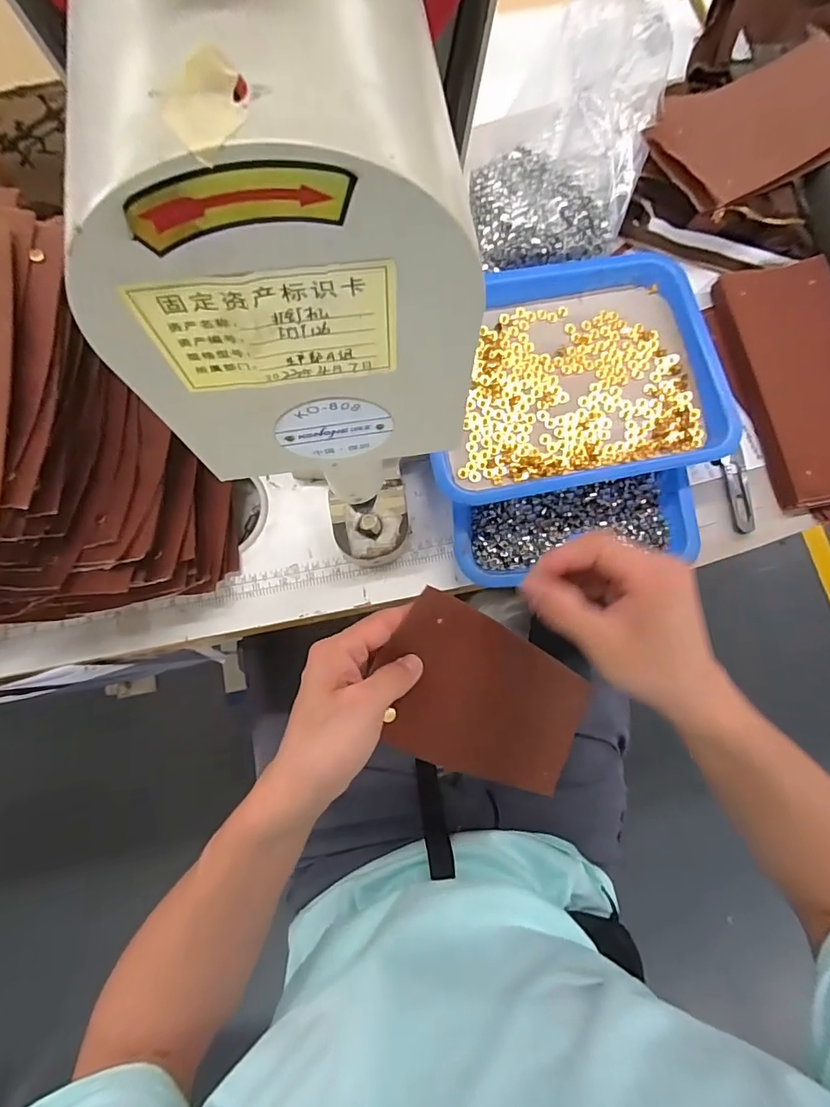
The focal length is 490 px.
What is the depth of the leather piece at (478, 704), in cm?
39.4
